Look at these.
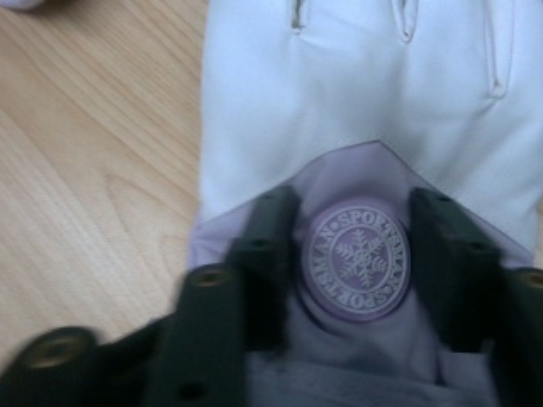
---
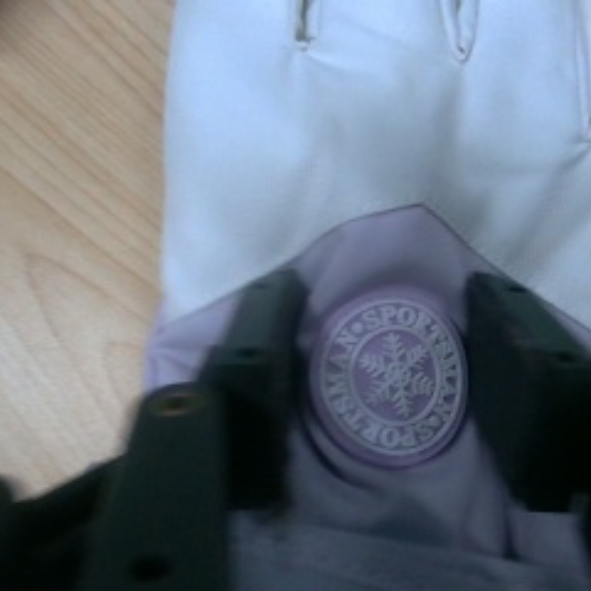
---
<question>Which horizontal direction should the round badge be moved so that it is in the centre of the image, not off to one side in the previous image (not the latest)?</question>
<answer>Left</answer>
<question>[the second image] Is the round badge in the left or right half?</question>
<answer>Right</answer>
